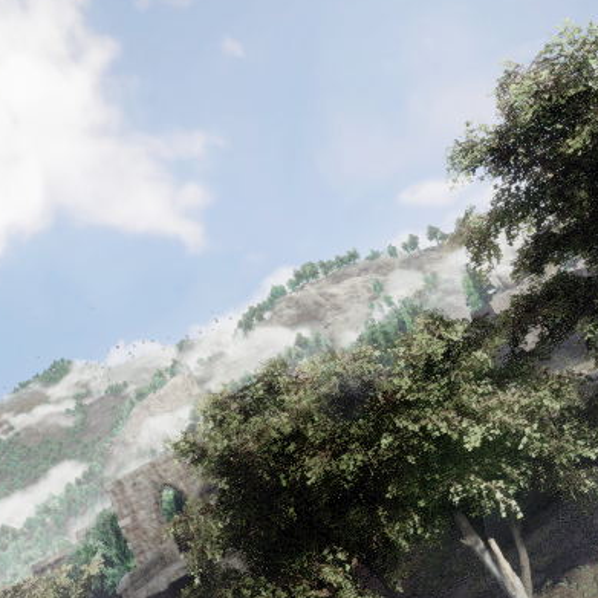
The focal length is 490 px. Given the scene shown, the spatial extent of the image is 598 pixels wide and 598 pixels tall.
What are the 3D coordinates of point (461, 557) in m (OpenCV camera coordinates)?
(6.82, 11.12, 20.49)

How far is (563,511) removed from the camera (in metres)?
17.9

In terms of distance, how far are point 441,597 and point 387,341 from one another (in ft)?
123

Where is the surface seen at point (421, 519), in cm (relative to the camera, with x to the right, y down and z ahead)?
(295, 546, 1179)

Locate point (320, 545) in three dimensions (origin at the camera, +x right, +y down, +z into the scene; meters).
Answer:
(0.53, 6.59, 12.55)

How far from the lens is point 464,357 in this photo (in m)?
13.5

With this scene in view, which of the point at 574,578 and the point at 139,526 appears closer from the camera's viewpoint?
the point at 574,578

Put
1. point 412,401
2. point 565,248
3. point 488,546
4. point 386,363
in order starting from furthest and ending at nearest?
point 386,363, point 565,248, point 488,546, point 412,401

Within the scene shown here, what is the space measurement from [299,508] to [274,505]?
2.18 feet

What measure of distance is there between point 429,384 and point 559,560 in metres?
7.30

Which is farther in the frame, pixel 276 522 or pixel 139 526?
pixel 139 526

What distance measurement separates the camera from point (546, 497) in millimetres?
19785

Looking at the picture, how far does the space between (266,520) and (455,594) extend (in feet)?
32.0

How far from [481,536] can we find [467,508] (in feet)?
2.87

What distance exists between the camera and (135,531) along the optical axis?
25.1m

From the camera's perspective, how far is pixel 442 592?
61.0ft

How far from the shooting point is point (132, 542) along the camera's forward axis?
81.8ft

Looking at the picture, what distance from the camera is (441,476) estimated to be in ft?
37.4

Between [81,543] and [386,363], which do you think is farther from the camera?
[386,363]

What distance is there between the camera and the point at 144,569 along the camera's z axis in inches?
843

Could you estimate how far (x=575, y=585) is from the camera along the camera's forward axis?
504 inches

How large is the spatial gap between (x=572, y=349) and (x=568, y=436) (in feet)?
108

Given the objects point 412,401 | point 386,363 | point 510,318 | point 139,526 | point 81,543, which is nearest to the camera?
point 412,401
